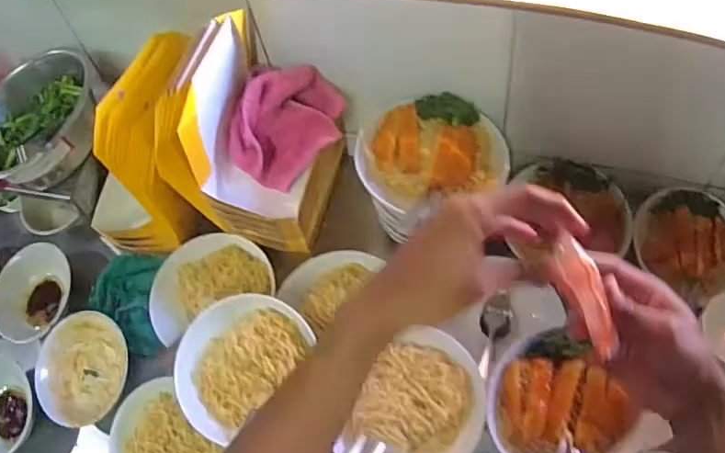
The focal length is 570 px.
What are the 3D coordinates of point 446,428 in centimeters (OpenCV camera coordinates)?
(8.5, 20.7, 55.0)

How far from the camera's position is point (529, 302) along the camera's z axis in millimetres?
674

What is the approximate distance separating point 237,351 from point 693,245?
0.576 metres

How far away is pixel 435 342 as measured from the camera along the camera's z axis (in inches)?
23.64

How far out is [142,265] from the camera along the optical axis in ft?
2.445

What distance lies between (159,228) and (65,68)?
30.6cm

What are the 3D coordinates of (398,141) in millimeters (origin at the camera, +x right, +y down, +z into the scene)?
(40, -96, 637)

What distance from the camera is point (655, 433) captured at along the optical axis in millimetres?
513

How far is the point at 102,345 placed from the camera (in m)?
0.727

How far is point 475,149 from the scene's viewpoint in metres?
0.639

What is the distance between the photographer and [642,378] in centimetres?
39.6

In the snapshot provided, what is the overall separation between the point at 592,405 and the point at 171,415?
48.5 cm

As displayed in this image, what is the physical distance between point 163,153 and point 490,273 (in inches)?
14.73

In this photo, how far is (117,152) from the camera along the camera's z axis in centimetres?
58.9

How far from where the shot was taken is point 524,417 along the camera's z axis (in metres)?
0.525

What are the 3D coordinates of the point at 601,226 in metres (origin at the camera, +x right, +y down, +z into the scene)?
(0.299, -0.002, 0.666)
